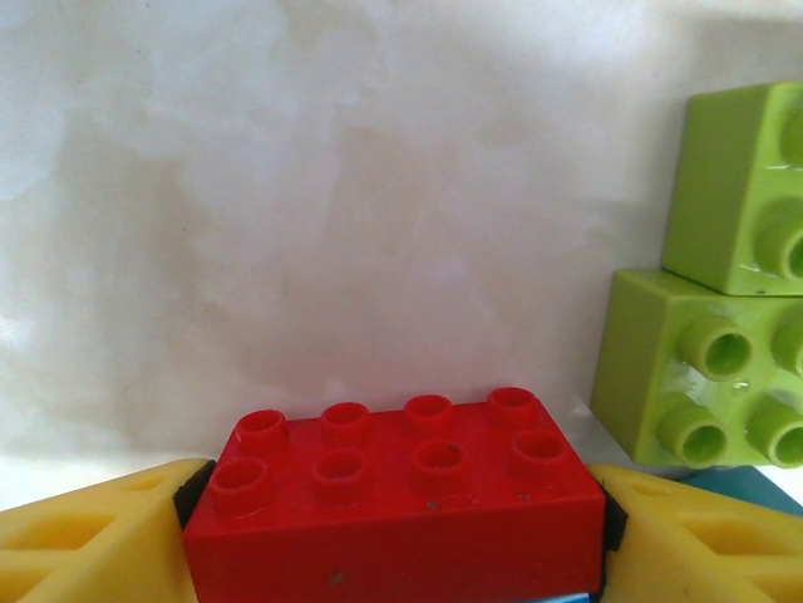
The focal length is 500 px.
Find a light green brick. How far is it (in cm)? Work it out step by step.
Location: (698, 386)
Opposite edges: (697, 285), (697, 467)
Size in the image = 467 - 285 = 182 px
Real size ≈ 3.0 cm
Distance from the camera = focal length * real size / size in the image = 500 * 3.0 / 182 = 8.2 cm
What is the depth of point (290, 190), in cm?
8.8
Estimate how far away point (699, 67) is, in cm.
8.5
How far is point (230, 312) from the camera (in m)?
0.095
